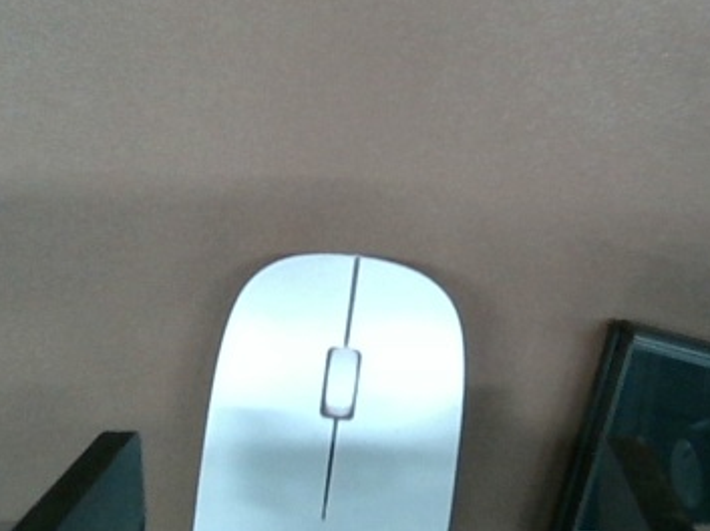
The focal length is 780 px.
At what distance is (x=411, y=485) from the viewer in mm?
176

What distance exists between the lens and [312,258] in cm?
17.9

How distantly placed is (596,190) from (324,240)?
6.8 cm

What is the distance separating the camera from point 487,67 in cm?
18.4

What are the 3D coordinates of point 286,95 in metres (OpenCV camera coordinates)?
(-0.016, -0.041, 0.187)

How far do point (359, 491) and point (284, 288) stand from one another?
0.155ft

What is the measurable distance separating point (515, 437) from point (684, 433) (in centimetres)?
4.1

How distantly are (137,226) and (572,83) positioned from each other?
0.111 meters

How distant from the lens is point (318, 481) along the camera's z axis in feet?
0.579

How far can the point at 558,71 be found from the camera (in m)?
0.184

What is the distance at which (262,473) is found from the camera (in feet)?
0.582

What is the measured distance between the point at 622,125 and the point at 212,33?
0.336ft

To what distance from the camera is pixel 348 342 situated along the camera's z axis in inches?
6.88

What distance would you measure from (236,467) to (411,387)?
0.138 ft

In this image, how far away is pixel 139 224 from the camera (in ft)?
0.634

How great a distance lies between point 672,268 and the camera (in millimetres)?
190

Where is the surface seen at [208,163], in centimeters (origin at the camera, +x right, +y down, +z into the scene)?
(-3.5, -2.5, 19.0)

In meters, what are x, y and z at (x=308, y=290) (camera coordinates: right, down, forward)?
(-0.010, 0.005, 0.177)
